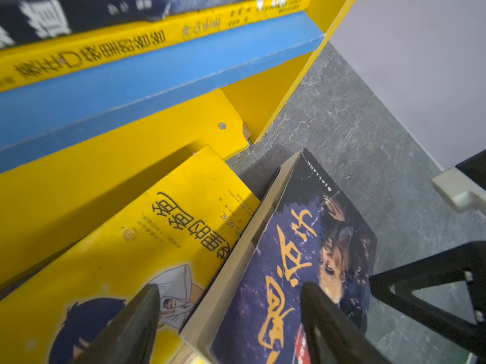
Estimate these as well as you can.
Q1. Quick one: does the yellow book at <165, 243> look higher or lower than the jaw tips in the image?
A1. Higher.

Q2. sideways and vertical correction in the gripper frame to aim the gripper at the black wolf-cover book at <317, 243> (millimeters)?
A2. Right by 89 mm, down by 51 mm.

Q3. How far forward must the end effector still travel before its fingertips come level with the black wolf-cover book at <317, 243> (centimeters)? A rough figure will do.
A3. 9 cm.

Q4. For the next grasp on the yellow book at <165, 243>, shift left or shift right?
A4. Left.

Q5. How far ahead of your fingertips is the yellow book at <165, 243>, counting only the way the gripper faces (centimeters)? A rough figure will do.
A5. 6 cm.

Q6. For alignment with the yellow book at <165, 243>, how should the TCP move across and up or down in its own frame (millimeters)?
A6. Left by 45 mm, down by 25 mm.

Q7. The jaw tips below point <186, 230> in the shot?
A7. Yes.

